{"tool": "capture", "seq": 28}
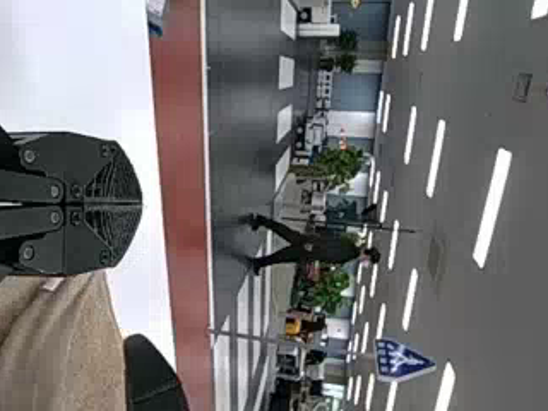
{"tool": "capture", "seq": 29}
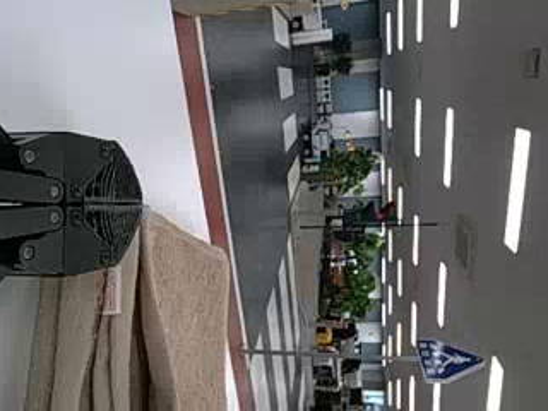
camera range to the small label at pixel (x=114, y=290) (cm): 22
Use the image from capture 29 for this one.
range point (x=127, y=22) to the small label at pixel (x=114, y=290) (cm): 21
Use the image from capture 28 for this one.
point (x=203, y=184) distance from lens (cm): 313
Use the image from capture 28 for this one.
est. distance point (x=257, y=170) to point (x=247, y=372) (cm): 307
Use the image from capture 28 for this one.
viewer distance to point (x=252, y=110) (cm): 465
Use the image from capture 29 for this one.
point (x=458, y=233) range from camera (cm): 573
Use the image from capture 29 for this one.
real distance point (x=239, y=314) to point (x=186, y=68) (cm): 219
